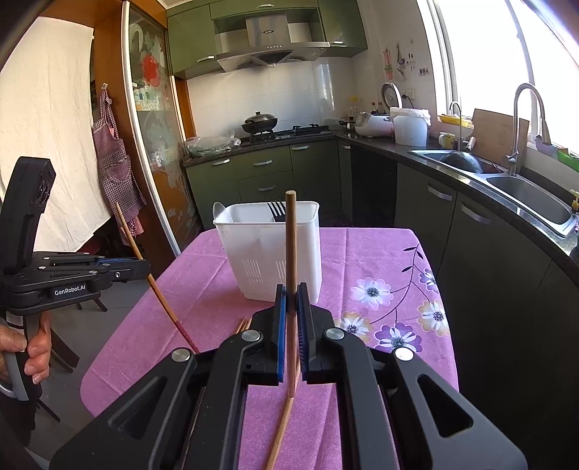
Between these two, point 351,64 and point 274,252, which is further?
point 351,64

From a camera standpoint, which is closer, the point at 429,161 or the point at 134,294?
the point at 429,161

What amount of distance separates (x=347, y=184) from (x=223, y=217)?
5.032 feet

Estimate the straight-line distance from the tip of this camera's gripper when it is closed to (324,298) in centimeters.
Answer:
24.5

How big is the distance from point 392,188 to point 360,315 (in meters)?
0.90

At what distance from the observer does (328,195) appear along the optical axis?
1.92 m

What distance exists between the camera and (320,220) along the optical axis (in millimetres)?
2026

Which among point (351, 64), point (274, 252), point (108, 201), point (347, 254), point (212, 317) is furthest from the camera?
point (351, 64)

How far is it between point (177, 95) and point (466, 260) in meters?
2.32

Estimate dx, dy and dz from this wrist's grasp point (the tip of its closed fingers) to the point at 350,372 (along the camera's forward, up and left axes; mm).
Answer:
(-70, -6, -19)

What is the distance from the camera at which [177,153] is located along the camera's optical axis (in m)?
1.58

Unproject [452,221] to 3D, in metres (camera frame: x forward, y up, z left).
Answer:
(0.611, 0.058, -0.564)

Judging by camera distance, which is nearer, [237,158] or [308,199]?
[237,158]

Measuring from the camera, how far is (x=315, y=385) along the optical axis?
23.2 cm

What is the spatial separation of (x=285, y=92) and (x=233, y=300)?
2.16 meters

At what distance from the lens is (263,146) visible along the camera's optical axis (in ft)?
5.36

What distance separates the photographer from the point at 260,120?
1669mm

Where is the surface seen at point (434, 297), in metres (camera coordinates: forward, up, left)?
(0.307, -0.098, -0.248)

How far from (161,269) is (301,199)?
50.76 inches

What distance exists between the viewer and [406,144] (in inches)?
40.93

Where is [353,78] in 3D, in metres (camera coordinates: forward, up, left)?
(1.834, 1.696, -0.697)

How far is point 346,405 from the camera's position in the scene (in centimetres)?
4.9

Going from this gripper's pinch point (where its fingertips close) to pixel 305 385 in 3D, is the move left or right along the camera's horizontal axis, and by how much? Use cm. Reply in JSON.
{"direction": "right", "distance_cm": 2.2}

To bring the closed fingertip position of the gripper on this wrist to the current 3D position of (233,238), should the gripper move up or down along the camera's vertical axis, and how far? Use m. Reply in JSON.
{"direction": "up", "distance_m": 0.037}

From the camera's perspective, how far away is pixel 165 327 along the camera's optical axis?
33.7cm

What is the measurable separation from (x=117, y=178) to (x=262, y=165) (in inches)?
43.12

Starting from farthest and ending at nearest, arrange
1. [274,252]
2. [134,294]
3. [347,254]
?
[134,294] → [347,254] → [274,252]
